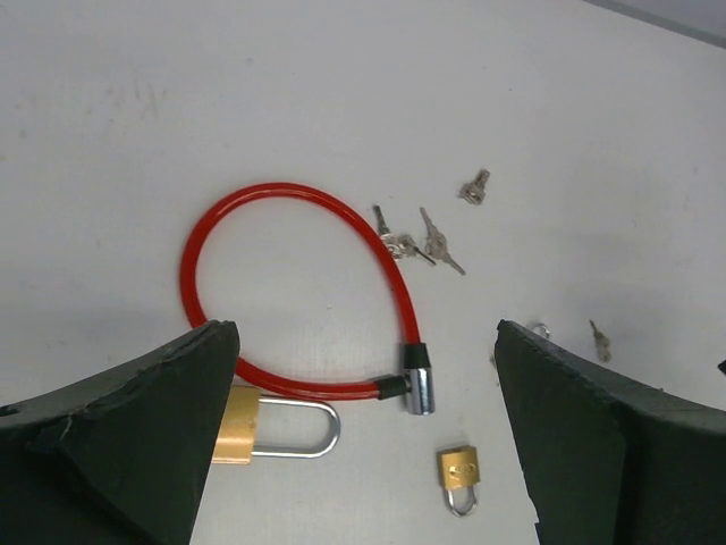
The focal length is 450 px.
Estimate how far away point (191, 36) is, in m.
0.38
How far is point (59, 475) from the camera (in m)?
0.07
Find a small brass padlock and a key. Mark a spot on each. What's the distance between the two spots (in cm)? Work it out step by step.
Small brass padlock: at (457, 464), depth ≈ 39.3 cm
Key: at (437, 246), depth ≈ 42.8 cm
Offset in the image plane ≈ 19.6 cm
Depth offset = 42.8 − 39.3 = 3.5 cm
Distance = √(offset in the image plane² + depth offset²) = √(19.6² + 3.5²) = 19.9 cm
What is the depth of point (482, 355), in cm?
43.1
